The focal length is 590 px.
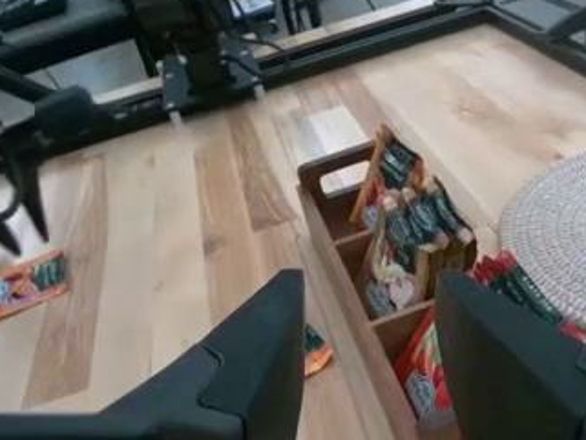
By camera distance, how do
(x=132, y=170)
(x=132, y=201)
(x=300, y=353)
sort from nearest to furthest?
(x=300, y=353)
(x=132, y=201)
(x=132, y=170)

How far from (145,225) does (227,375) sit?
0.50 metres

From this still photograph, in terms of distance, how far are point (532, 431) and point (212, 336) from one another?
41 millimetres

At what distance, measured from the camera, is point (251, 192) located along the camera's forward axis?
0.55 meters

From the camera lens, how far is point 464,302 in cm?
9.1

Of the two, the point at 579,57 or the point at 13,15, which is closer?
the point at 579,57

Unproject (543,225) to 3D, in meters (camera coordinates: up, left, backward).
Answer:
(-0.004, -0.174, -0.405)

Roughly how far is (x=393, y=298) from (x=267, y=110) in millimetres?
394

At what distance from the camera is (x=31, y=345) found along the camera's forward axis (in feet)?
1.48

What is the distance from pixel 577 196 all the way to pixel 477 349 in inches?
15.01

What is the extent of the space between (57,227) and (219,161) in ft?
0.56

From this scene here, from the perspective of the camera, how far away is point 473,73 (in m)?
0.63

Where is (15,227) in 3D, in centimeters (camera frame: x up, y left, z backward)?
(-0.7, 27.6, -59.7)

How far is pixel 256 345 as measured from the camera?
7.6 cm

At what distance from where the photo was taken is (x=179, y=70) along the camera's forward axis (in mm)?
785

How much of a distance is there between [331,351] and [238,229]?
17.0 centimetres

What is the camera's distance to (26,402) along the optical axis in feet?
1.33

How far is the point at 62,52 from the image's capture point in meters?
1.04

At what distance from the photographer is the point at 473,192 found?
0.47m

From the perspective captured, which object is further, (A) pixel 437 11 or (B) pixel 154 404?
(A) pixel 437 11

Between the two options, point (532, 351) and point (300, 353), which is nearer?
point (532, 351)

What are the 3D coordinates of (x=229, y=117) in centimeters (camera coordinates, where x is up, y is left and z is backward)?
(12.1, 7.5, -69.6)

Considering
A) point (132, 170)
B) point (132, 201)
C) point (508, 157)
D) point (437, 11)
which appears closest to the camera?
point (508, 157)
